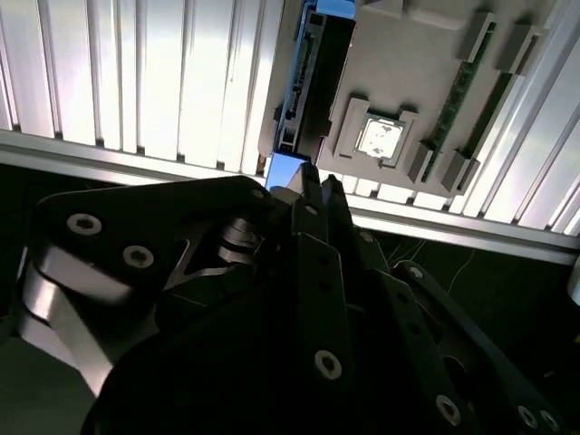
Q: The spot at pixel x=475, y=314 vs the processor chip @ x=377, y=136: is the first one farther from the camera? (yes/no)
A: yes
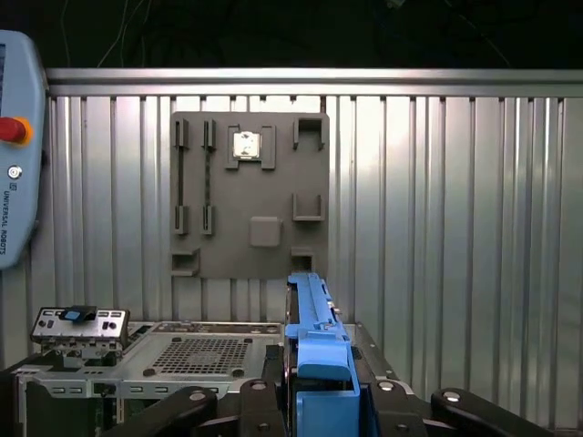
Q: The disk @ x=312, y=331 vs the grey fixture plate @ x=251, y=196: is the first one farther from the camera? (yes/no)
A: no
